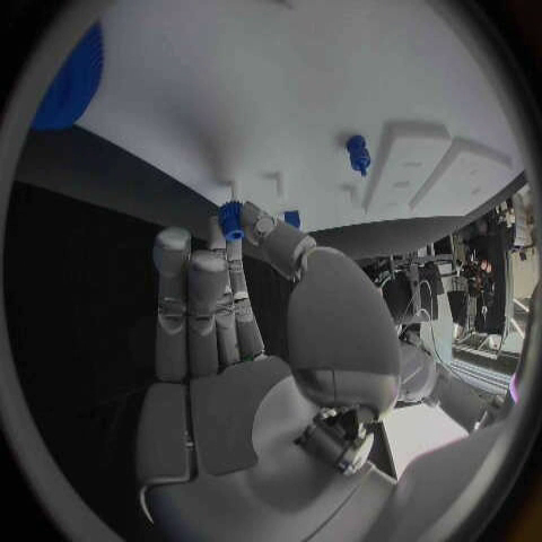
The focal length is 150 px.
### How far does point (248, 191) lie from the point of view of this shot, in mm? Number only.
139

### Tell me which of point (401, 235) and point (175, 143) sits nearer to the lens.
point (175, 143)

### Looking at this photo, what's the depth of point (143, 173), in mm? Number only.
95

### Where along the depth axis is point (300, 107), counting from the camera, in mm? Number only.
64

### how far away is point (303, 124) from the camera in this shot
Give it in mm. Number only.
74

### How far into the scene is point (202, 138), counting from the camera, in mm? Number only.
78

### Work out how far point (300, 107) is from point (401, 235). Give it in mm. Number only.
355

